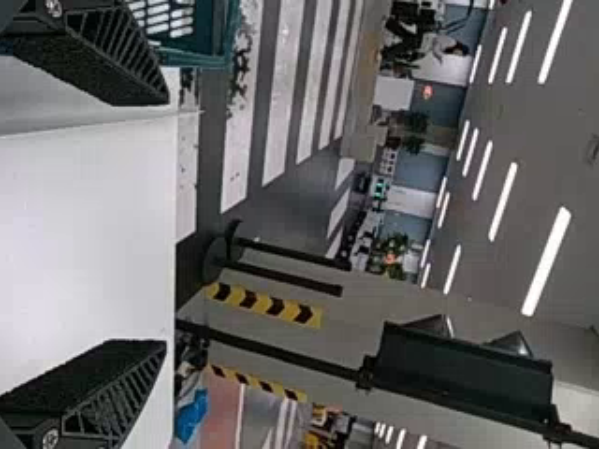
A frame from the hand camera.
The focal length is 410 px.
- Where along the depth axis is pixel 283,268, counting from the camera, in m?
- Roughly 3.299 m.
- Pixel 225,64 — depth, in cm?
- Close to 41.6 cm.
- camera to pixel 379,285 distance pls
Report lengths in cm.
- About 310.4 cm from the camera.
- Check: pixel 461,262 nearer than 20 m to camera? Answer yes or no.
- yes
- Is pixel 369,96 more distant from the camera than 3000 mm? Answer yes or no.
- yes
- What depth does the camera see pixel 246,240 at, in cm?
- 305.8 cm.
